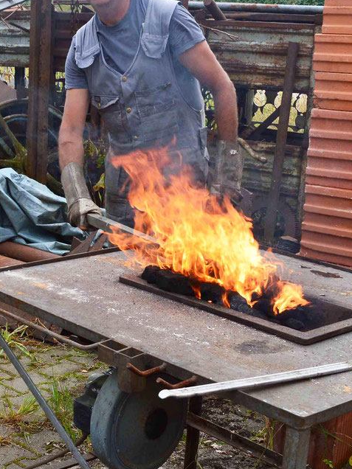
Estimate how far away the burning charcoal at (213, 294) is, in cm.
273.2
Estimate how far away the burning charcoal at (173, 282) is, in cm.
278.7
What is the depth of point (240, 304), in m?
2.68
